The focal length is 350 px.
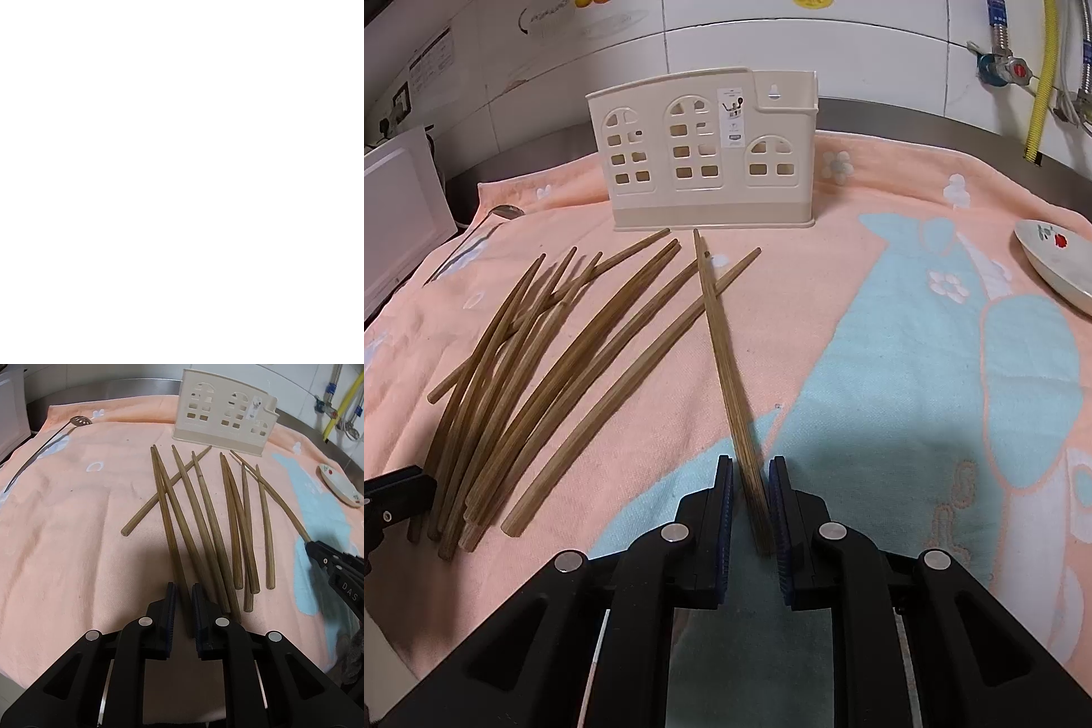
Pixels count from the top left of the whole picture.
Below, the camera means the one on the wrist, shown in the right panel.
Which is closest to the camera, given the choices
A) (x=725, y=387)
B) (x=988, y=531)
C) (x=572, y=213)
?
(x=988, y=531)

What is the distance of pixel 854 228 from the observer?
0.278 metres

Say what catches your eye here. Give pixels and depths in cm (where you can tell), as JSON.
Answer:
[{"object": "white appliance", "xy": [371, 223]}, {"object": "holder", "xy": [713, 163], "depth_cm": 24.8}, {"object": "flowered dish", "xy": [1082, 275]}]

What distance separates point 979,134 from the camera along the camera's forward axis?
0.251 metres

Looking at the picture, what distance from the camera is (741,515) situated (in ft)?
0.379

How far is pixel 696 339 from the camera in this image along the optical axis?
0.609 feet

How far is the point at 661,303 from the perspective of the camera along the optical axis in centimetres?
21.1

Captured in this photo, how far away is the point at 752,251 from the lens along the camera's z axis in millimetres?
248

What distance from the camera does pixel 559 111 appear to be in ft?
1.178

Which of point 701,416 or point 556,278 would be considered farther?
point 556,278

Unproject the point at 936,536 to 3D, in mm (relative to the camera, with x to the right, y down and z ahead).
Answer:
(77, 64, 99)

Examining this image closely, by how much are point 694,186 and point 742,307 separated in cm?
13.9

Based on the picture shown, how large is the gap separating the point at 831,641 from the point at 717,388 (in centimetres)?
11.8

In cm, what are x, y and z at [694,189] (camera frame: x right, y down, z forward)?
(-3.0, -15.0, 26.8)

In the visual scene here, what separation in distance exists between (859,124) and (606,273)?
31.6 cm

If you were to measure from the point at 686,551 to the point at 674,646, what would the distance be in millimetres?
52

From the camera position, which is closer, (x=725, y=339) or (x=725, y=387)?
(x=725, y=387)

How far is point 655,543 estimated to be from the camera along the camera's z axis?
69mm
